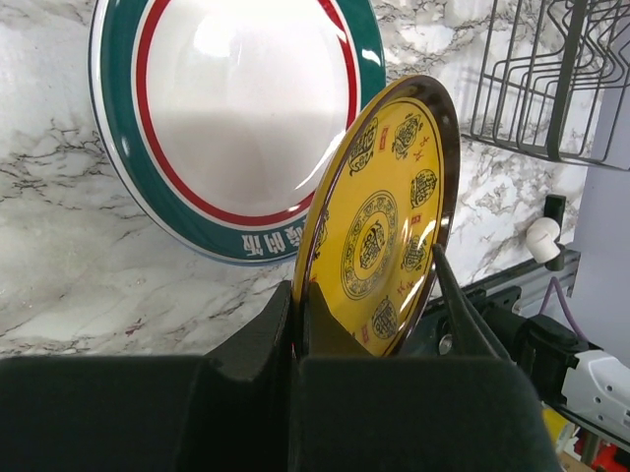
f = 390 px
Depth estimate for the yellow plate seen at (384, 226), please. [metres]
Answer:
0.195
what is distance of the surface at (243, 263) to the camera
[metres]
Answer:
0.239
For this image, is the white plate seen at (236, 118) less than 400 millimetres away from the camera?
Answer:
yes
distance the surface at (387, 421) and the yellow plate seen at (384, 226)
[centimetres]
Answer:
16.8
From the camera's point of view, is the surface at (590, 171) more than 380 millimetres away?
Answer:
yes
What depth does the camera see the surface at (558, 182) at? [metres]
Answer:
0.608
